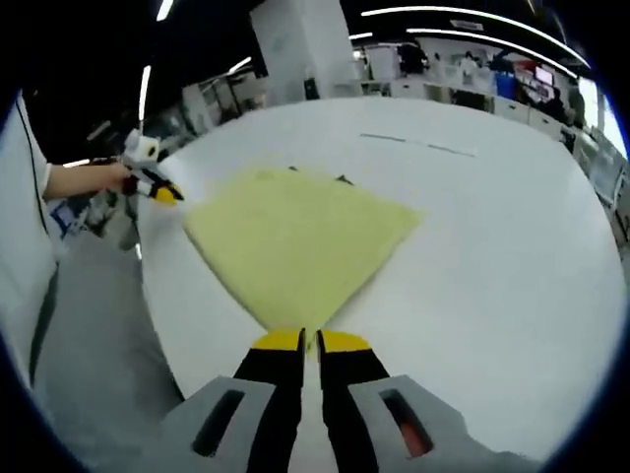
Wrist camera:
[request] Is the surface at (157, 132) further back in the scene than the yellow garment at (295, 241)?
[reply] yes
[request] Need to know the nearer one: the surface at (303, 192) or the surface at (290, 167).
[reply] the surface at (303, 192)
[request] closer to camera: the surface at (206, 354) or the surface at (437, 139)?
[reply] the surface at (206, 354)
[request] Depth comparison between the surface at (435, 233) and the surface at (398, 173): which is farther?
[reply] the surface at (398, 173)
